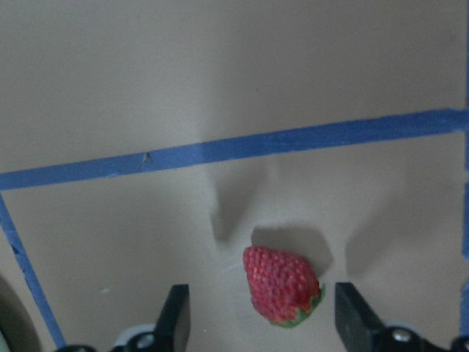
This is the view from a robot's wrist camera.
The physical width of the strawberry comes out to 30 mm.
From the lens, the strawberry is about 143 mm away.
